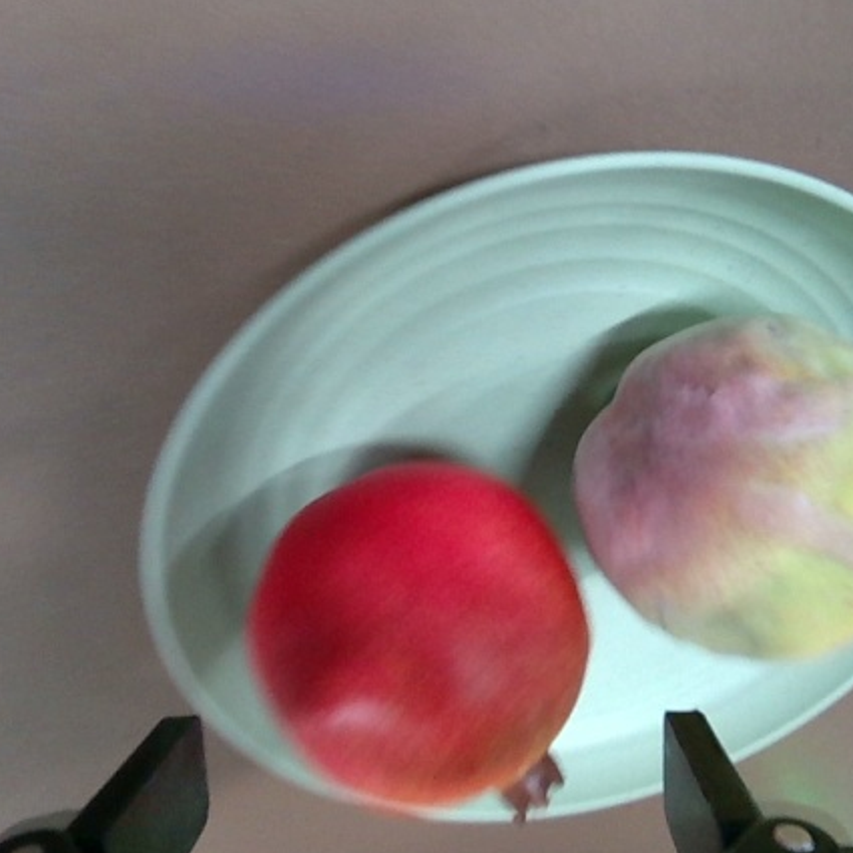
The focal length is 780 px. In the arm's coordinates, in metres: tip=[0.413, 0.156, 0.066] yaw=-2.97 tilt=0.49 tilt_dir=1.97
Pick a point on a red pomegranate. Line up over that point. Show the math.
Red pomegranate: pixel (418, 633)
Where the gripper would land: (435, 727)
Gap right in the image ≈ -0.002 m
Gap up in the image ≈ 0.028 m
Image right, in the arm's axes = (cos(yaw), sin(yaw)) = (cos(-2.97), sin(-2.97)) = (-0.985, -0.171)
Image up, in the arm's axes = (-sin(yaw), cos(yaw)) = (0.171, -0.985)
Move = gap right · image right + gap up · image up = -0.002 · (-0.985, -0.171) + 0.028 · (0.171, -0.985) = (0.007, -0.027) m
Goal = tip + move = (0.413, 0.156) + (0.007, -0.027) = (0.420, 0.129) m
Distance to move = √(0.007² + (-0.027)²) = 0.028 m
Lined up before the move (within 0.02 m)? 0.028 ≥ 0.02, so no
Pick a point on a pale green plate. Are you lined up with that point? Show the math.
Pale green plate: pixel (442, 342)
Where the gripper would land: (435, 727)
Gap right in the image ≈ 0.009 m
Gap up in the image ≈ 0.058 m
Image right, in the arm's axes = (cos(yaw), sin(yaw)) = (cos(-2.97), sin(-2.97)) = (-0.985, -0.171)
Image up, in the arm's axes = (-sin(yaw), cos(yaw)) = (0.171, -0.985)
Move = gap right · image right + gap up · image up = 0.009 · (-0.985, -0.171) + 0.058 · (0.171, -0.985) = (0.001, -0.059) m
Goal = tip + move = (0.413, 0.156) + (0.001, -0.059) = (0.414, 0.097) m
Distance to move = √(0.001² + (-0.059)²) = 0.059 m
Lined up (within 0.02 m)? 0.059 ≥ 0.02, so no
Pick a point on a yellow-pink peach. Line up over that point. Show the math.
Yellow-pink peach: pixel (759, 486)
Where the gripper would land: (435, 727)
Gap right in the image ≈ 0.065 m
Gap up in the image ≈ 0.052 m
Image right, in the arm's axes = (cos(yaw), sin(yaw)) = (cos(-2.97), sin(-2.97)) = (-0.985, -0.171)
Image up, in the arm's axes = (-sin(yaw), cos(yaw)) = (0.171, -0.985)
Move = gap right · image right + gap up · image up = 0.065 · (-0.985, -0.171) + 0.052 · (0.171, -0.985) = (-0.055, -0.062) m
Goal = tip + move = (0.413, 0.156) + (-0.055, -0.062) = (0.358, 0.094) m
Distance to move = √((-0.055)² + (-0.062)²) = 0.083 m
Lined up before the move (within 0.02 m)? 0.083 ≥ 0.02, so no
